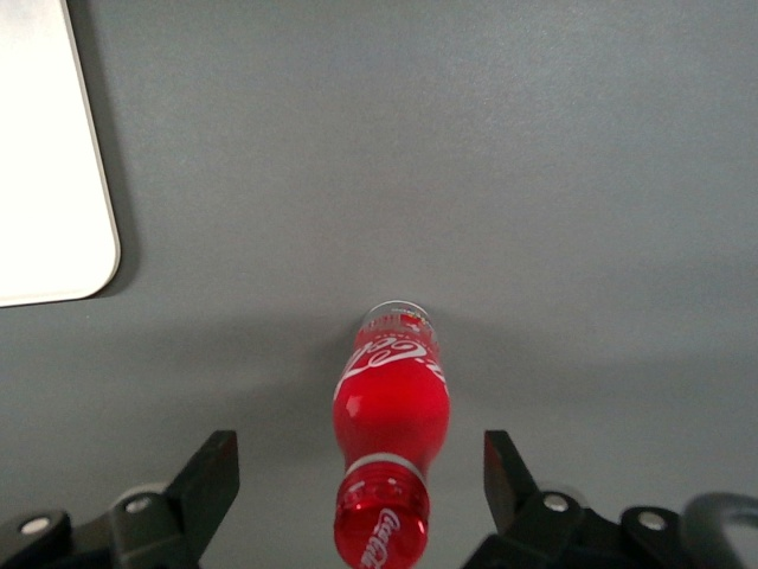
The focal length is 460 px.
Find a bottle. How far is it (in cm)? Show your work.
Location: (392, 409)
Endpoints: (335, 435), (445, 435)
Size in pixels = 445 - 335 = 110 px
Real size ~ 4.0 cm
Depth = focal length * real size / size in pixels = 460 * 4.0 / 110 = 16.7 cm
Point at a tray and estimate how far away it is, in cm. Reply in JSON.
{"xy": [52, 178], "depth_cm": 27.7}
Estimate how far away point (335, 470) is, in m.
0.310
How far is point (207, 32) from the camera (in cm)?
26.3
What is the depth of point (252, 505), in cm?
31.7
